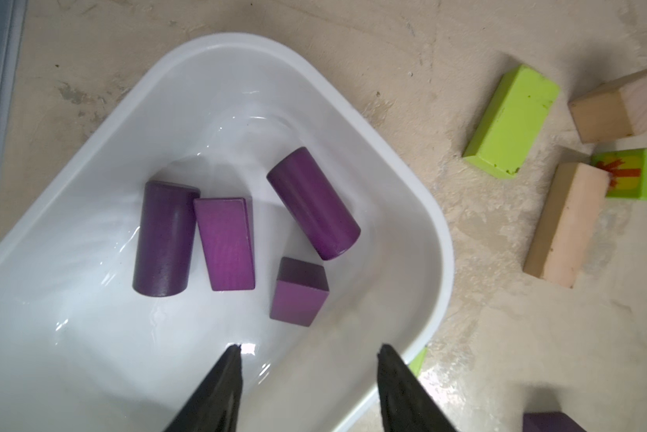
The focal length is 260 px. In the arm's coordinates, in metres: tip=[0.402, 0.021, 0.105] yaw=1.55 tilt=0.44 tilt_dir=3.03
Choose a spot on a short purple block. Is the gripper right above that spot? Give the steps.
Short purple block: pixel (299, 292)
Going straight down, the gripper lands at: (307, 299)
Gap right in the picture ≈ -0.004 m
Gap up in the picture ≈ 0.004 m
Picture right, in the arm's axes = (cos(yaw), sin(yaw)) = (cos(1.55), sin(1.55)) = (0.021, 1.000)
Picture up, in the arm's axes = (-sin(yaw), cos(yaw)) = (-1.000, 0.021)
Move = gap right × picture right + gap up × picture up = -0.004 × (0.021, 1.000) + 0.004 × (-1.000, 0.021) = (-0.004, -0.004) m
Goal = tip + move = (0.402, 0.021) + (-0.004, -0.004) = (0.398, 0.017) m
Distance to move = √((-0.004)² + (-0.004)²) = 0.006 m
Lined up (within 0.02 m)? 0.006 < 0.02, so yes
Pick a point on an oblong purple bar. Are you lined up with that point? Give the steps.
Oblong purple bar: pixel (225, 243)
Going straight down, the gripper lands at: (307, 299)
Gap right in the picture ≈ -0.049 m
Gap up in the picture ≈ 0.028 m
Picture right, in the arm's axes = (cos(yaw), sin(yaw)) = (cos(1.55), sin(1.55)) = (0.021, 1.000)
Picture up, in the arm's axes = (-sin(yaw), cos(yaw)) = (-1.000, 0.021)
Move = gap right × picture right + gap up × picture up = -0.049 × (0.021, 1.000) + 0.028 × (-1.000, 0.021) = (-0.029, -0.048) m
Goal = tip + move = (0.402, 0.021) + (-0.029, -0.048) = (0.373, -0.027) m
Distance to move = √((-0.029)² + (-0.048)²) = 0.056 m
Lined up (within 0.02 m)? 0.056 ≥ 0.02, so no
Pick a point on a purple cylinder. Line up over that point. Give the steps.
Purple cylinder: pixel (164, 239)
Going straight down, the gripper lands at: (307, 299)
Gap right in the picture ≈ -0.079 m
Gap up in the picture ≈ 0.032 m
Picture right, in the arm's axes = (cos(yaw), sin(yaw)) = (cos(1.55), sin(1.55)) = (0.021, 1.000)
Picture up, in the arm's axes = (-sin(yaw), cos(yaw)) = (-1.000, 0.021)
Move = gap right × picture right + gap up × picture up = -0.079 × (0.021, 1.000) + 0.032 × (-1.000, 0.021) = (-0.034, -0.078) m
Goal = tip + move = (0.402, 0.021) + (-0.034, -0.078) = (0.368, -0.057) m
Distance to move = √((-0.034)² + (-0.078)²) = 0.085 m
Already lined up (within 0.02 m)? 0.085 ≥ 0.02, so no
